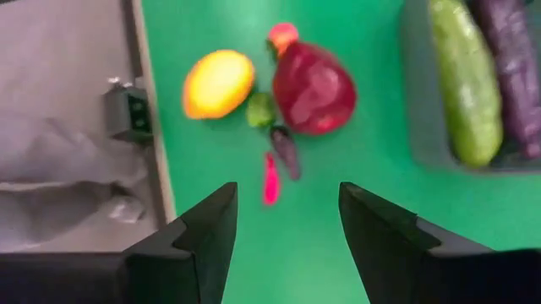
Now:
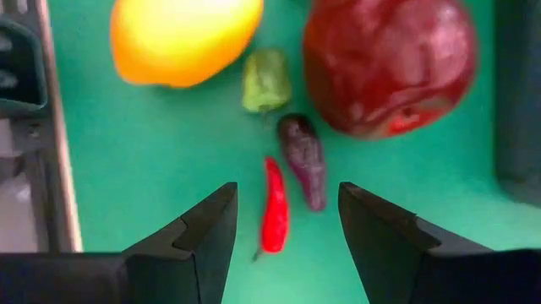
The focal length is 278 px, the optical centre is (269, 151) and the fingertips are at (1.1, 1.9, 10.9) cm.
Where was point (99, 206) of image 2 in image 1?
[181, 185]
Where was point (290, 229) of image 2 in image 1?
[281, 190]
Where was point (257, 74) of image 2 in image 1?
[253, 107]
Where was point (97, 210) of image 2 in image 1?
[181, 187]
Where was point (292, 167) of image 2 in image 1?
[276, 154]
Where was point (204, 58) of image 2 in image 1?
[226, 102]
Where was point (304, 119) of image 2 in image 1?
[280, 128]
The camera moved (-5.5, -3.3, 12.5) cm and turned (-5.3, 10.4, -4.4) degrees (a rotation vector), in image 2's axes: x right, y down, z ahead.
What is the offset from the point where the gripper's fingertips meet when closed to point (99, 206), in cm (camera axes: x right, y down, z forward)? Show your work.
Same point in image 1: (181, 185)
Lens distortion: small
With the camera's turn undone = (181, 185) rotated by (5.3, -10.4, 4.4) degrees = (121, 151)
Disparity in y = 151 - 206 = -55 px
Pixels from centre = 151 - 151 = 0 px
Depth = (focal length * move down - pixels from centre * move ahead) / disparity = (278 * (-3.3) - 0 * 12.5) / (-55) = (-917.4 - 0) / (-55) = -917.4 / (-55) = 16.7 cm
Right of the camera: about -10.4 cm
Down from the camera: about 3.3 cm
Offset = (right, down, depth) - fingertips = (-10.4, 3.3, 16.7) - (1.1, 1.9, 10.9) = (-11.5, 1.4, 5.8) cm
Between the fingers? no
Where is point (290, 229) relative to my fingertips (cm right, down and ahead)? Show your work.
Same point in image 1: (281, 190)
Lens distortion: small
With the camera's turn undone = (281, 190) rotated by (5.3, -10.4, 4.4) degrees = (228, 163)
Disparity in y = 163 - 229 = -66 px
Pixels from centre = 163 - 151 = 12 px
Depth = (focal length * move down - pixels from centre * move ahead) / disparity = (278 * (-3.3) - 12 * 12.5) / (-66) = (-917.4 - 150) / (-66) = -1067.4 / (-66) = 16.2 cm
Right of the camera = (x - centre x) * depth / focal length = (290 - 269) * 16.2 / 278 = 1.2 cm
Down from the camera = (y - centre y) * depth / focal length = (229 - 151) * 16.2 / 278 = 4.5 cm
Offset = (right, down, depth) - fingertips = (1.2, 4.5, 16.2) - (1.1, 1.9, 10.9) = (0.1, 2.6, 5.3) cm
Between the fingers? no
